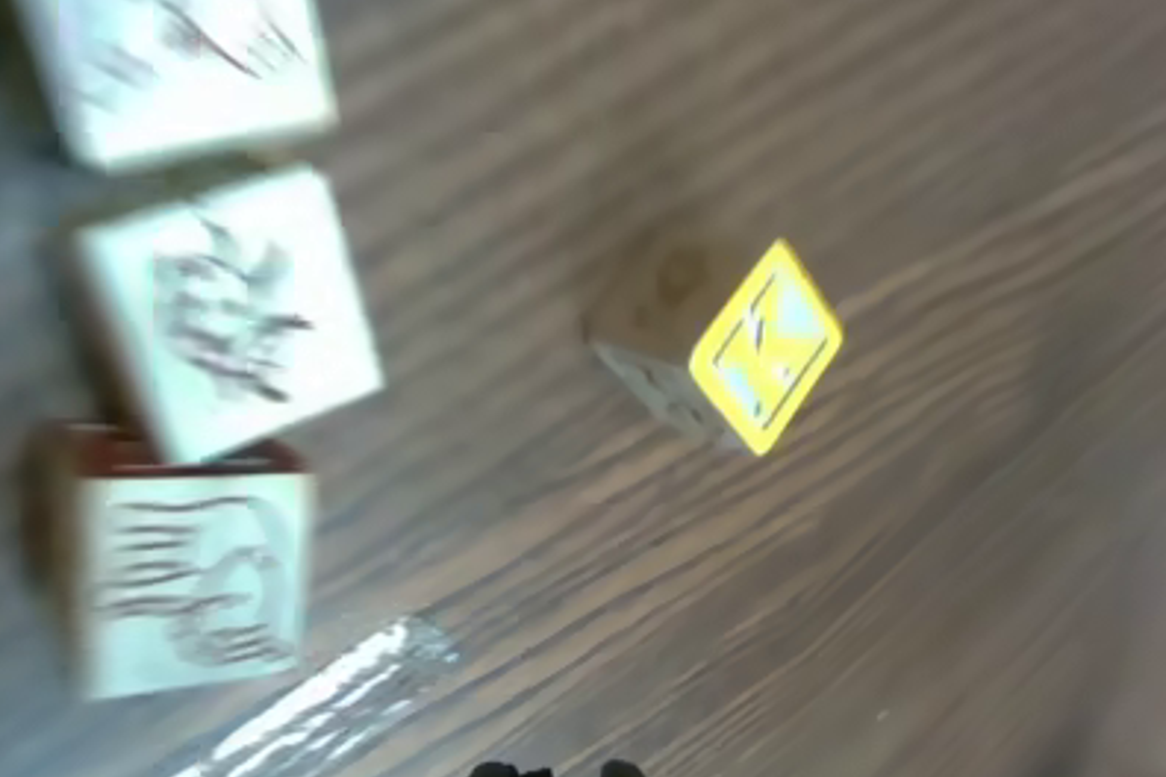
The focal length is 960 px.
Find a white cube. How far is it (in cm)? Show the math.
Position in the image: (172, 27)
Edge pixels: (37, 62), (312, 11)
Size in pixels = sqrt((312 - 37)^2 + (62 - 11)^2) = 280 px
Real size: about 3.1 cm
Depth = focal length * real size / size in pixels = 960 * 3.1 / 280 = 10.6 cm
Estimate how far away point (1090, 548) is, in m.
0.35
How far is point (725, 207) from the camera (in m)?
0.20
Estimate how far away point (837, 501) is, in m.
0.25
